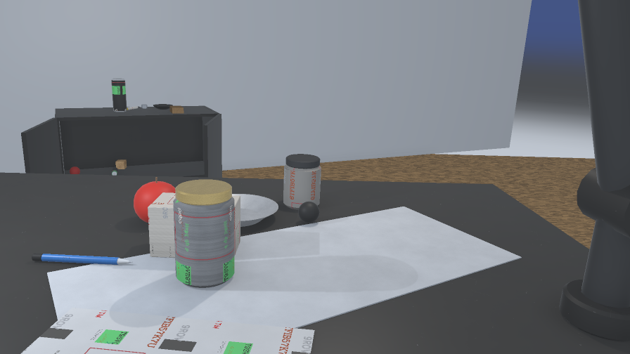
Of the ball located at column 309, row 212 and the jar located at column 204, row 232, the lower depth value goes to the jar.
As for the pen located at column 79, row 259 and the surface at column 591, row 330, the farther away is the pen located at column 79, row 259.
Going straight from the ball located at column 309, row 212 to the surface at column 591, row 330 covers 47.2 cm.
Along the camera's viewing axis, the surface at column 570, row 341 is 57.3 cm out.
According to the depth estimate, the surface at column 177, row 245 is 64.7 cm from the camera.
